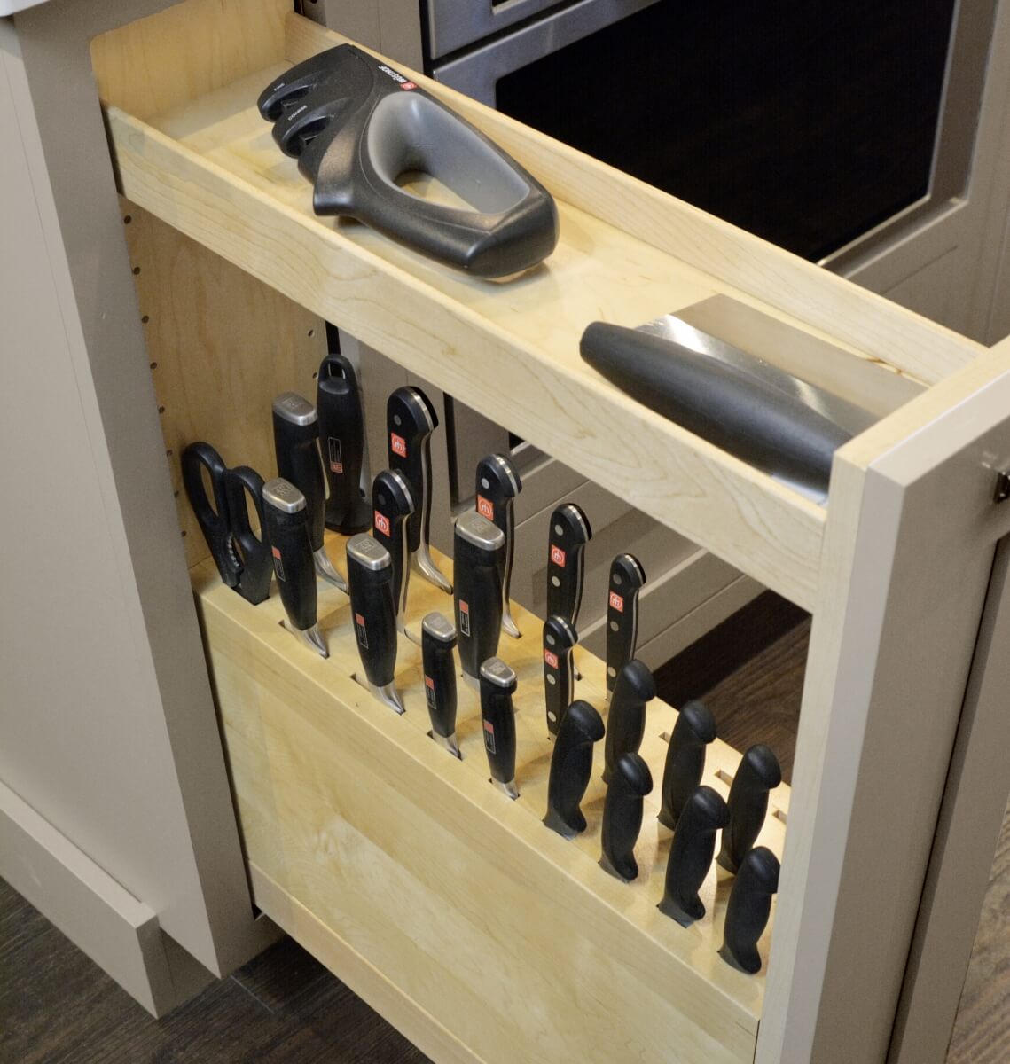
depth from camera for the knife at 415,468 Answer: The knife at 415,468 sits about 5 feet away.
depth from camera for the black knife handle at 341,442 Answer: The black knife handle at 341,442 sits about 5 feet away.
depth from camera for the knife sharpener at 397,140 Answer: The knife sharpener at 397,140 sits about 4 feet away.
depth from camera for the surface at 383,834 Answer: The surface at 383,834 sits about 5 feet away.
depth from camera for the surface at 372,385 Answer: The surface at 372,385 sits about 5 feet away.
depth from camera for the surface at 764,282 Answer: The surface at 764,282 sits about 4 feet away.
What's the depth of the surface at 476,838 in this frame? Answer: About 5 feet.
